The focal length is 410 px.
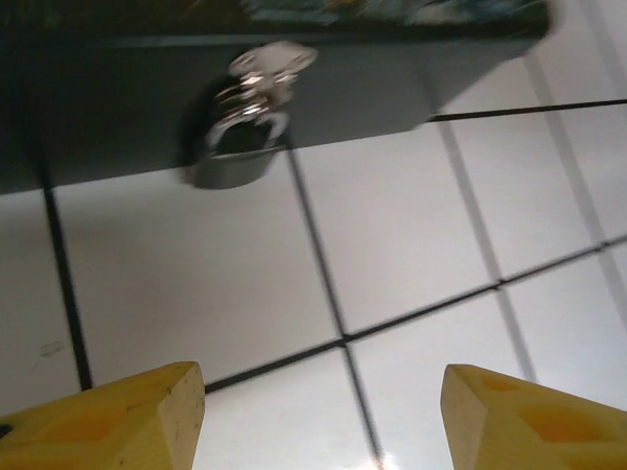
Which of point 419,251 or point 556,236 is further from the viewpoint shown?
point 556,236

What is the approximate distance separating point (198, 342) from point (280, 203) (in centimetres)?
6.9

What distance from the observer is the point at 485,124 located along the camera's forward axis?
251 millimetres

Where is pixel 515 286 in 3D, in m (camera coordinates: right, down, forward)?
(0.113, 0.029, 0.229)

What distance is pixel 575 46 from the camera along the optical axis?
0.311m

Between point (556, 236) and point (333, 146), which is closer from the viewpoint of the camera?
point (333, 146)

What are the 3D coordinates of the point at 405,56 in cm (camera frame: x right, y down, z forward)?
(3.0, -5.8, 13.5)

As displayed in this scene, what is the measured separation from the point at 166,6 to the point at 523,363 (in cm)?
22.7

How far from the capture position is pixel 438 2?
130mm

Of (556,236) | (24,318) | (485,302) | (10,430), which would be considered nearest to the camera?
(10,430)

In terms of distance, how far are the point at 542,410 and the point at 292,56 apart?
0.100 meters

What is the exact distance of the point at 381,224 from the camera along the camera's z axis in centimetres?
20.5

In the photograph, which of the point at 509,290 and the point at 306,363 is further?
the point at 509,290

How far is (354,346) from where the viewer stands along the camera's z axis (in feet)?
0.603

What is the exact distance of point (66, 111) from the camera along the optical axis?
0.107 metres

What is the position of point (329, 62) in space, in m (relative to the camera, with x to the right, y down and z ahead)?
(0.005, -0.052, 0.123)

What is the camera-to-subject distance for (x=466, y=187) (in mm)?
232

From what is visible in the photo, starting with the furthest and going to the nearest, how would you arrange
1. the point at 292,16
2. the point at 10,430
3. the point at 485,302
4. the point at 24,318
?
the point at 485,302 > the point at 24,318 > the point at 292,16 > the point at 10,430

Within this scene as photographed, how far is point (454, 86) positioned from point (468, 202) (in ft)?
0.243

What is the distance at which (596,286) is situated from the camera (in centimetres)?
25.5

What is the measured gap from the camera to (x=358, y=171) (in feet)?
0.678

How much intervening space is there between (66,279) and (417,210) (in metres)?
0.161

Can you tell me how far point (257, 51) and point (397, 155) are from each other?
5.04 inches
